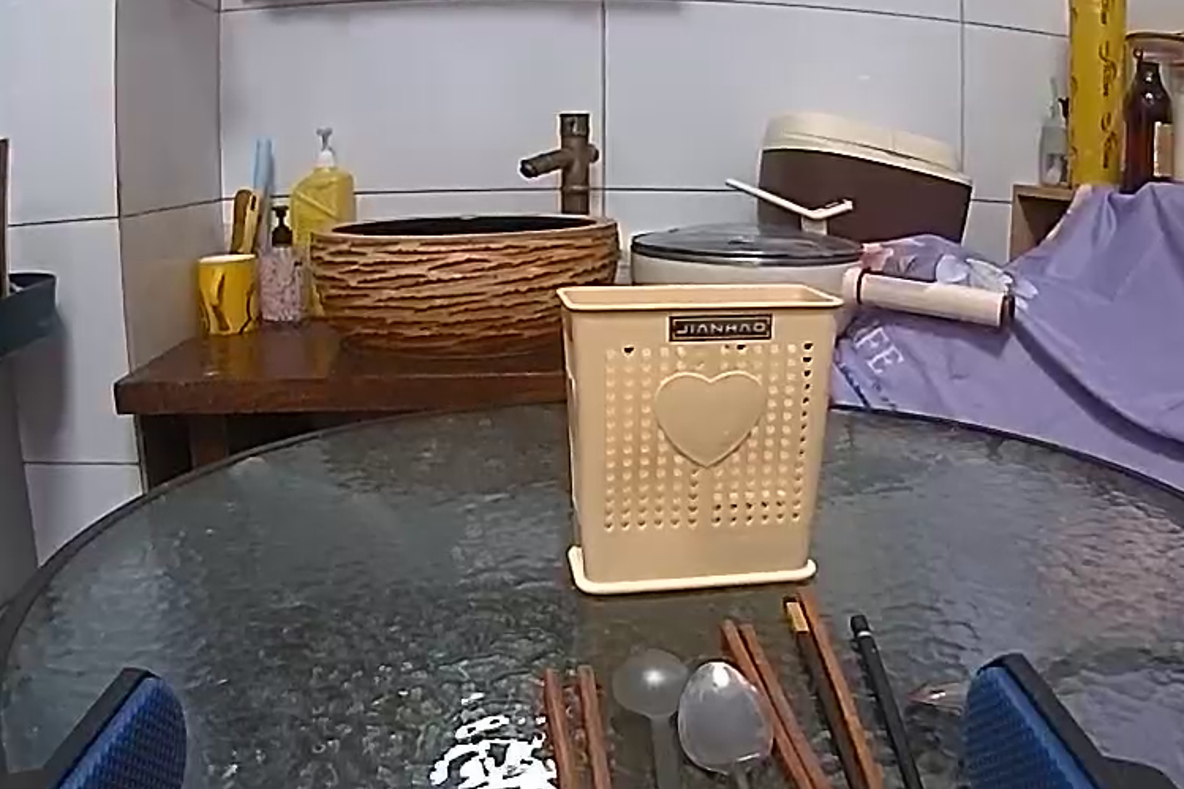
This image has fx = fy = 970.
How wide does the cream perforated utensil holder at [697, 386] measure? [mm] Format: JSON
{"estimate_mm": 134}
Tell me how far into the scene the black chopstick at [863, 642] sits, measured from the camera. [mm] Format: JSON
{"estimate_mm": 436}
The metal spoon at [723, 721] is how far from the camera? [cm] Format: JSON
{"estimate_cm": 36.0}
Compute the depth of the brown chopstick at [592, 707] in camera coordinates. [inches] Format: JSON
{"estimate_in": 15.4}
